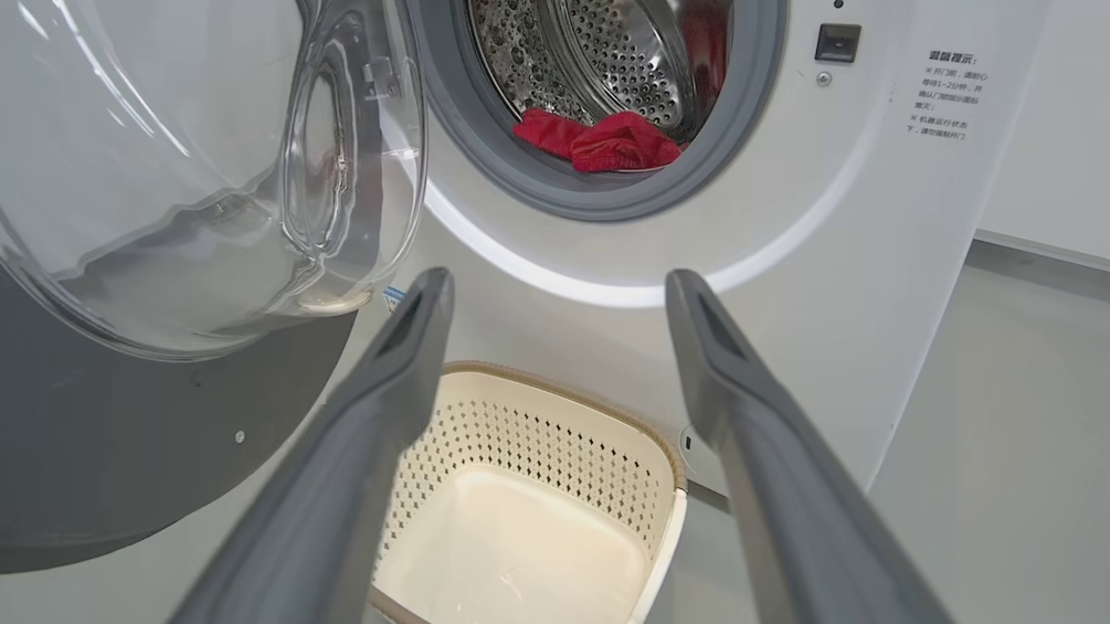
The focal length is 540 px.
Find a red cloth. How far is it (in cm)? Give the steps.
Position in the image: (623, 144)
Endpoints: (525, 140), (673, 142)
Size in pixels = √((673 − 525)² + (142 − 140)²) = 148 px
Actual size ≈ 13.6 cm
Depth = focal length × actual size / size in pixels = 540 × 13.6 / 148 = 49.6 cm
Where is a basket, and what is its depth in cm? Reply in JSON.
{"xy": [535, 516], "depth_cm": 53.1}
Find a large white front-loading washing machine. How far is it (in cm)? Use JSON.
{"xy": [235, 57], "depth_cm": 22.5}
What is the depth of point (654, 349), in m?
0.465
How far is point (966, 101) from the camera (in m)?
0.264
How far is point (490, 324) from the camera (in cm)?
57.8
